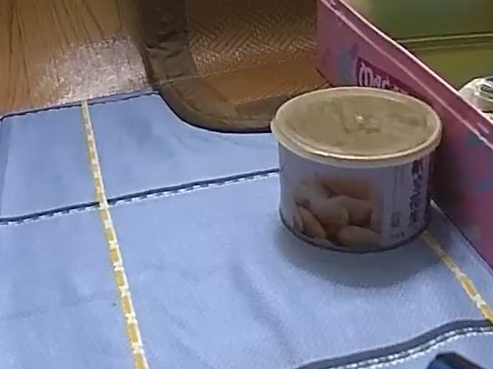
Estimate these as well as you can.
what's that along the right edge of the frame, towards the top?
It's a pink box or tray with some lettering on its side.

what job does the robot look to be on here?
Can't tell for sure from one frame, but it may be about to pick up the can on the blue cloth.

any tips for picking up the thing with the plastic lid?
Grip it around the sides rather than by the lid, since the lid could pop off.

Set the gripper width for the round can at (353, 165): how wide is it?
roughly 7.1 cm

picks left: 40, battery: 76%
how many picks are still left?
There are 40 picks left.

